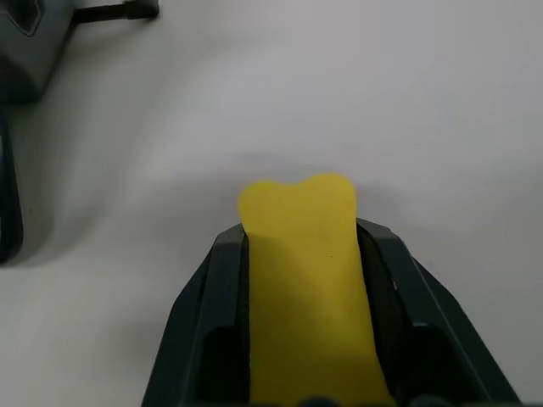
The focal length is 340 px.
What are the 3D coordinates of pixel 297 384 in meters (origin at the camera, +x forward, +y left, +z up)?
(0.074, -0.007, -0.040)

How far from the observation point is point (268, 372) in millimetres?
75

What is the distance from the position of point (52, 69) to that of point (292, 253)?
0.478 feet

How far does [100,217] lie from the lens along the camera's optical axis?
0.116 m

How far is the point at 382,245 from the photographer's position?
79 mm

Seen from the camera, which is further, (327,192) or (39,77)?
(39,77)

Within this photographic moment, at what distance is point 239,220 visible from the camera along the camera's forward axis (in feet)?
0.370

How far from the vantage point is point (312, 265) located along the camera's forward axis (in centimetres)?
8.5

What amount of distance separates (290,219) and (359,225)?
0.063ft

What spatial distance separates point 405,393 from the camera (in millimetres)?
66

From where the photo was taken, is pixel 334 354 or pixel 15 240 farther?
pixel 15 240

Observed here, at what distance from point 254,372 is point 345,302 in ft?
0.088

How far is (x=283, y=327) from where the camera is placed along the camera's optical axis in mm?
79

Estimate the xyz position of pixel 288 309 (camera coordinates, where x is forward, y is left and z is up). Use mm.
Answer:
(81, -5, -26)

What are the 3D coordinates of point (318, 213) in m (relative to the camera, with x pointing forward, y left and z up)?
(0.092, -0.014, -0.003)

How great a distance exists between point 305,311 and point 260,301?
0.037 ft

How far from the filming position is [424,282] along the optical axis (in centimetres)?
6.7

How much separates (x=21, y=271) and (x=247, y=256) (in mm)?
79

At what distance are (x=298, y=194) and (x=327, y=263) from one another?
0.022 m

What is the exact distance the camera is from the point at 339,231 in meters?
0.089

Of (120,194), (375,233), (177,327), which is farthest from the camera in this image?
(120,194)

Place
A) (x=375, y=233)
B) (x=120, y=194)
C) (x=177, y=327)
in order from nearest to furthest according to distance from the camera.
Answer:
(x=177, y=327), (x=375, y=233), (x=120, y=194)
